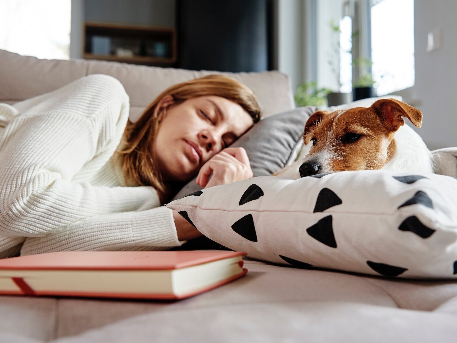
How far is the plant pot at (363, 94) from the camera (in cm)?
221.5
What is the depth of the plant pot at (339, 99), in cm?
232.8
